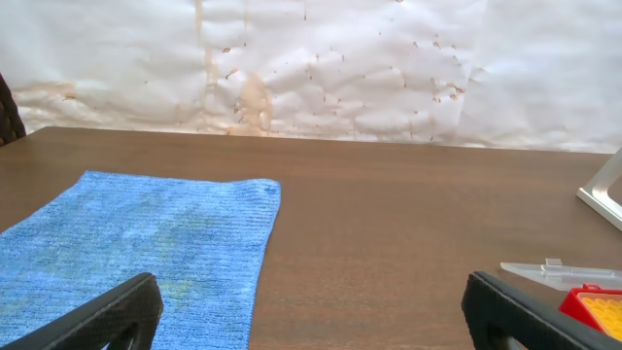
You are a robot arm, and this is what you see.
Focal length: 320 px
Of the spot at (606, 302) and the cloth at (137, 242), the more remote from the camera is the cloth at (137, 242).
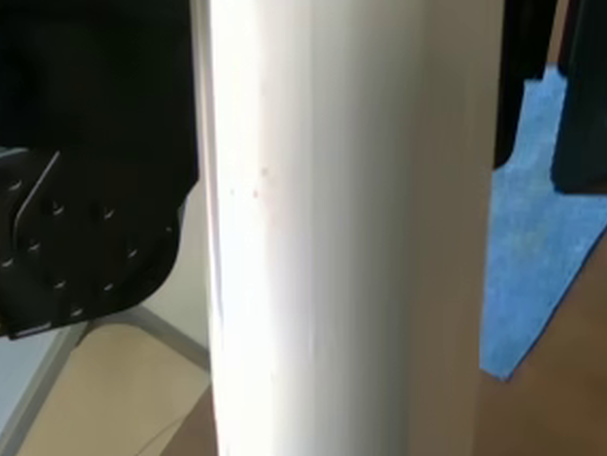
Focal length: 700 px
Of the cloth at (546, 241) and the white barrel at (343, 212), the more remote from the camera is the cloth.
